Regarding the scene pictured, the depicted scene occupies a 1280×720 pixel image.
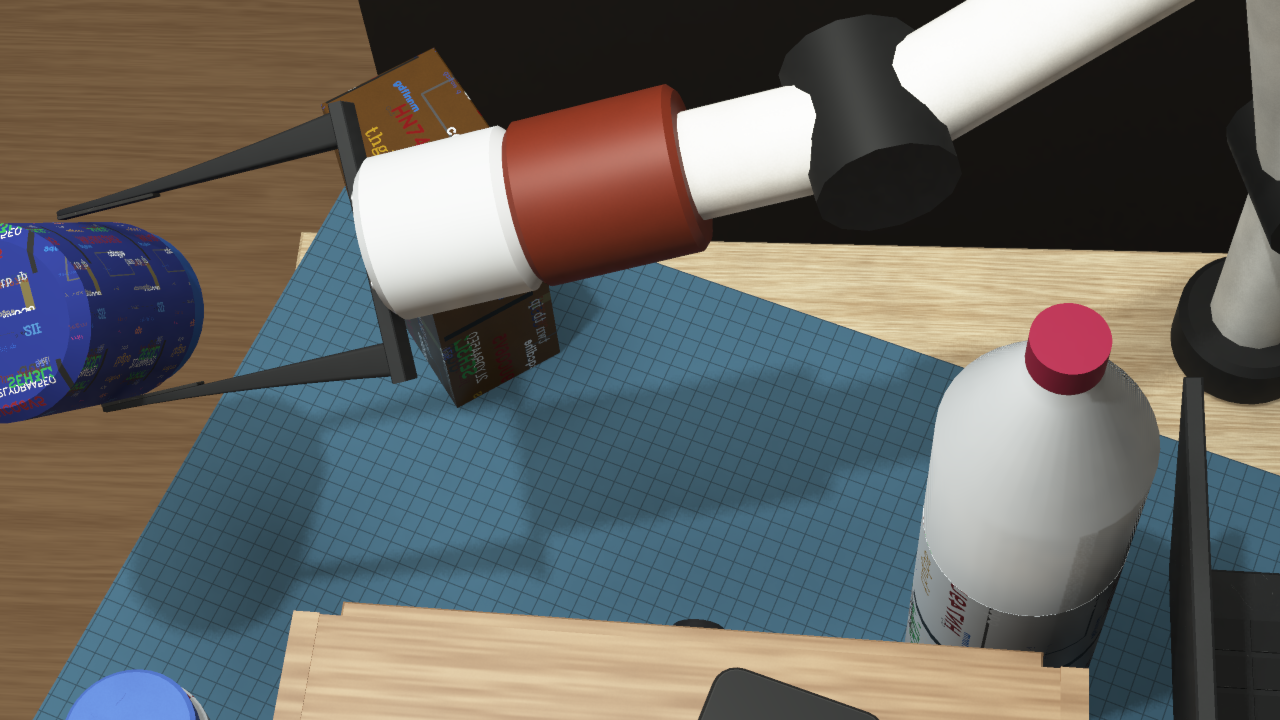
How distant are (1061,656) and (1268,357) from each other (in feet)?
0.763

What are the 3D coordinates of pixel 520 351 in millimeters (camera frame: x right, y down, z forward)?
(-62, -4, 1144)

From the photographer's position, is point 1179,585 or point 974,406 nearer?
point 974,406

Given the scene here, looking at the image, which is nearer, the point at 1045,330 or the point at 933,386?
the point at 1045,330

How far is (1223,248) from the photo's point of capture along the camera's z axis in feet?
5.226

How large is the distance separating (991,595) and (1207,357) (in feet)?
0.869

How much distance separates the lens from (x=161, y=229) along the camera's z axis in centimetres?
217.9

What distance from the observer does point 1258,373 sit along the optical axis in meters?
1.104

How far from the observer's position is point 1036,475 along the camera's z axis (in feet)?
2.738

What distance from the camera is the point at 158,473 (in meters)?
2.047

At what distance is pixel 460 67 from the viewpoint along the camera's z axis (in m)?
1.456

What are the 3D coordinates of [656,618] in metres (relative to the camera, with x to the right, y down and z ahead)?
(0.008, 0.128, 1.092)

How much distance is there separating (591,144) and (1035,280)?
0.415 metres

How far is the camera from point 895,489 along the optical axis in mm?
1119

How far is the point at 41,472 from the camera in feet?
6.739

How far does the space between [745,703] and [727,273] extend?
35.9 centimetres

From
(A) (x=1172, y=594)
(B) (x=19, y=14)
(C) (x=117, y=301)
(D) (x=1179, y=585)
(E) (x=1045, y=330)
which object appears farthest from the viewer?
(B) (x=19, y=14)
